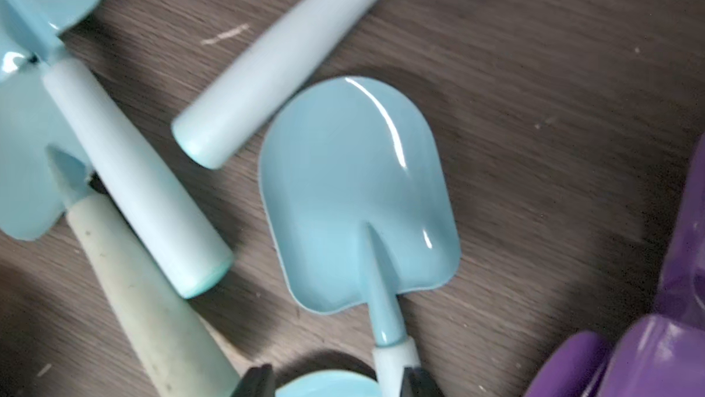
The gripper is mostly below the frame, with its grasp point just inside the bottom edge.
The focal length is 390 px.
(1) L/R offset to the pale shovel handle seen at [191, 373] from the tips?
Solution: 2.2 inches to the left
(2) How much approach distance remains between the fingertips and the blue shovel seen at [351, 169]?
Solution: approximately 3.2 inches
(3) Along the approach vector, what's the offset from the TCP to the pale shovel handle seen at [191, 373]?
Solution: approximately 1.3 inches
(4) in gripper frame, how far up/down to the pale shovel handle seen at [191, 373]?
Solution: 1.6 inches down
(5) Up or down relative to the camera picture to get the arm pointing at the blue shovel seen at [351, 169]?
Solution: up
